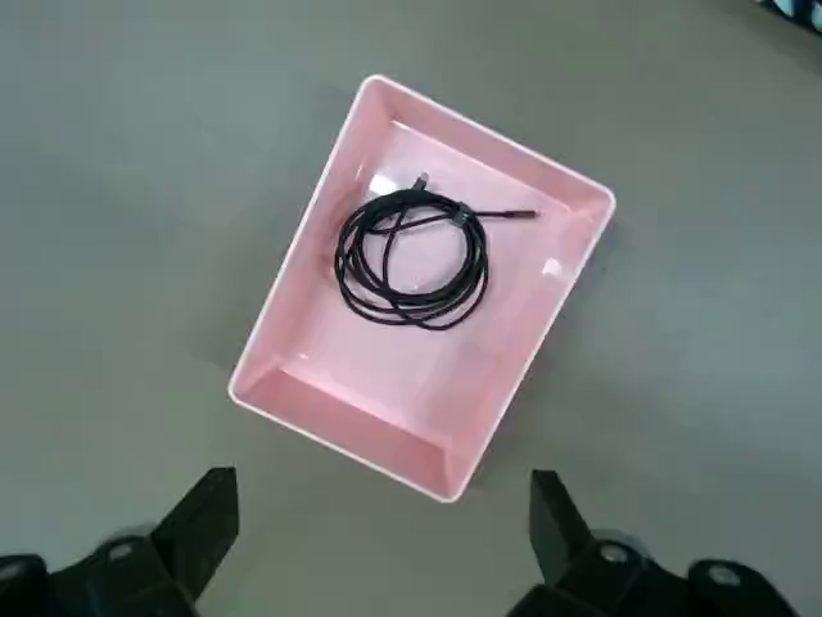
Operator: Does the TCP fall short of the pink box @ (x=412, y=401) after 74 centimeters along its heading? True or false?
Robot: false
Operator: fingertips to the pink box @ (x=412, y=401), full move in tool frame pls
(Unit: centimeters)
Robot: It's 0.1 centimeters to the right, 9.8 centimeters down and 40.1 centimeters forward in the gripper's frame.
